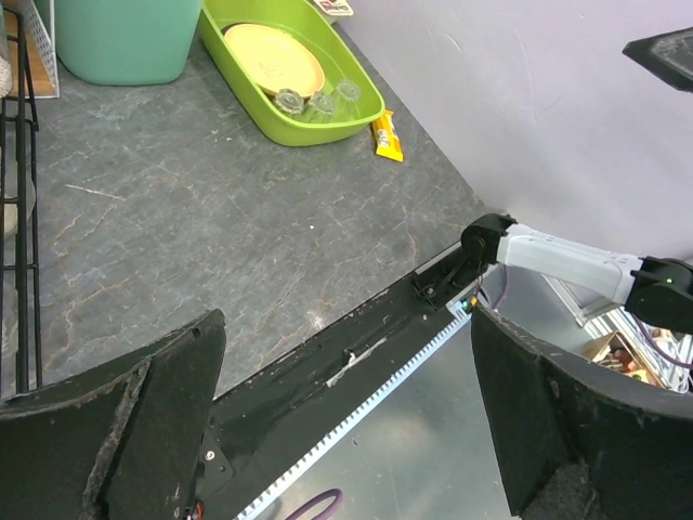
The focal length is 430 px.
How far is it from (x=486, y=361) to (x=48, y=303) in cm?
50.6

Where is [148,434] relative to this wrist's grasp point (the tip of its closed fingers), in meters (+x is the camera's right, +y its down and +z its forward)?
(-0.043, 0.019, -0.057)

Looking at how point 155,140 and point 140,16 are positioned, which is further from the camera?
point 155,140

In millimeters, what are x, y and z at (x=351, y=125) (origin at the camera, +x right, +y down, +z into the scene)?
(-3, -243, 759)

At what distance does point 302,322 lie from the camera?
60.9 centimetres

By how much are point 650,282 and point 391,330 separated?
36.2cm

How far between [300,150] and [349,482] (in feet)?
1.803

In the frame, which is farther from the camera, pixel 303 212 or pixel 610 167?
pixel 610 167

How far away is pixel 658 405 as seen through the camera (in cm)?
6.3

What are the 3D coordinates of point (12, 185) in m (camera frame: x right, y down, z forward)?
(-0.407, -0.090, 0.502)

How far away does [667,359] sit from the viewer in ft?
3.015

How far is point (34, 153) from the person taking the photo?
0.523m

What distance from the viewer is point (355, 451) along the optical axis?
55.0 cm

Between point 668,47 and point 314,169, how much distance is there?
526 millimetres

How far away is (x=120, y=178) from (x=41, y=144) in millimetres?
100

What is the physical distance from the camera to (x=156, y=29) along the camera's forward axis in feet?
1.940

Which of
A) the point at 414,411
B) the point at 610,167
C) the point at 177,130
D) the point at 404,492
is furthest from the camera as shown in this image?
the point at 610,167

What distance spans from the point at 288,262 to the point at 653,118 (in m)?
0.699

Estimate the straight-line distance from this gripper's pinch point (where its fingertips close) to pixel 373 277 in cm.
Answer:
56.5

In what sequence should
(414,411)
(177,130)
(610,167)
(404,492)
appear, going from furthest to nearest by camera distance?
(610,167) → (177,130) → (414,411) → (404,492)

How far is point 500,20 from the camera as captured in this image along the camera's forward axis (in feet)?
2.834

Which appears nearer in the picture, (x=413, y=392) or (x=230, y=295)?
(x=230, y=295)

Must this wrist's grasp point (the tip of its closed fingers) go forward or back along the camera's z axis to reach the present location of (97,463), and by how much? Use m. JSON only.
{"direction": "back", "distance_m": 0.075}

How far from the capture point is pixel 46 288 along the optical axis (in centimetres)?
47.1

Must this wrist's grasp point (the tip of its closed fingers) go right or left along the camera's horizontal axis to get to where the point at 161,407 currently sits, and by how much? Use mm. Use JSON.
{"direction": "left", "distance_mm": 42}

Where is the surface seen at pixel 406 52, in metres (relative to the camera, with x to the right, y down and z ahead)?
(0.130, -0.506, 1.026)

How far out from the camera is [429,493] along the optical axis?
22.48 inches
